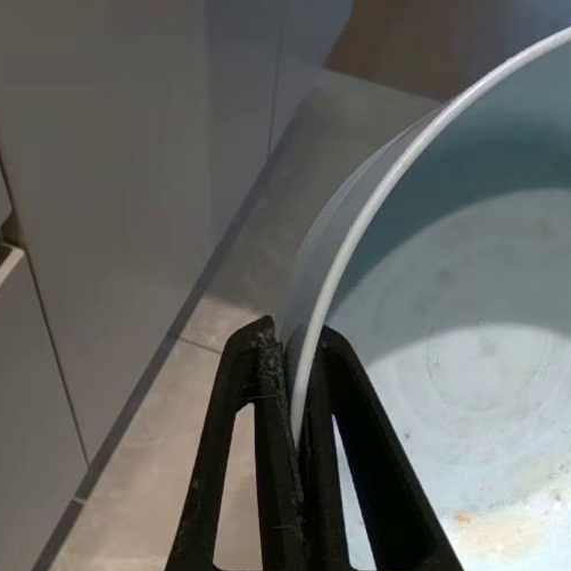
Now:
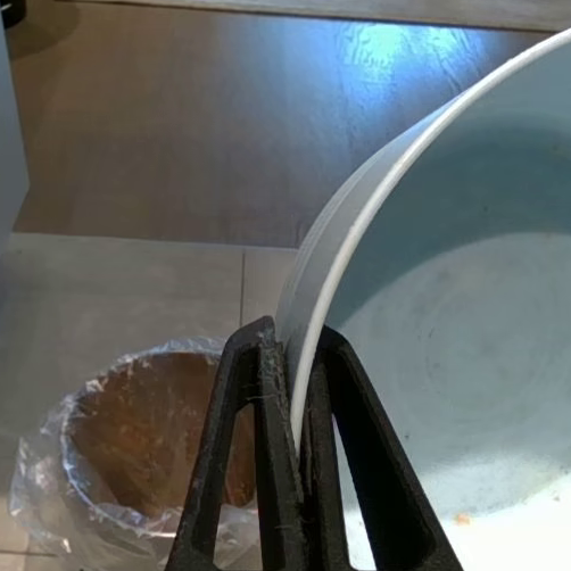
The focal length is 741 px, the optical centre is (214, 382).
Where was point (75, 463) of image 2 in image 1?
hidden
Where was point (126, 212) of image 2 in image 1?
[430, 68]
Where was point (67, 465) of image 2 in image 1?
hidden
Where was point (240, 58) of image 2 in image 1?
out of view
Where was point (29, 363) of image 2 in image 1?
[308, 199]
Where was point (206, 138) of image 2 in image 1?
[530, 4]
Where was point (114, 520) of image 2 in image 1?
hidden
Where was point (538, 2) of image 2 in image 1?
out of view
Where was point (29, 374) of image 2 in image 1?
[307, 210]
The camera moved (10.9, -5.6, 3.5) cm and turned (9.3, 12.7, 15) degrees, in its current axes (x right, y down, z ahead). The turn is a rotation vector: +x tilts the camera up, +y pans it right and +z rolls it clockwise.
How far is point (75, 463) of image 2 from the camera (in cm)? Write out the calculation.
In image 1: hidden, so can't triangulate
Depth by eye ≈ 60.0 cm
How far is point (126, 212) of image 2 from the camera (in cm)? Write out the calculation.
In image 1: (430, 68)
Lens distortion: small
With the camera's turn undone = (430, 68) rotated by (-9.3, -12.7, -15) degrees = (189, 187)
Disparity in x = 189 - 126 = 63 px
Pixels from centre = 189 - 214 = -25 px
Depth = (focal length × move right - pixels from centre × move ahead) / disparity = (741 × 10.9 - (-25) × 3.5) / 63 = (8076.9 - (-87.5)) / 63 = 8164.4 / 63 = 129.6 cm
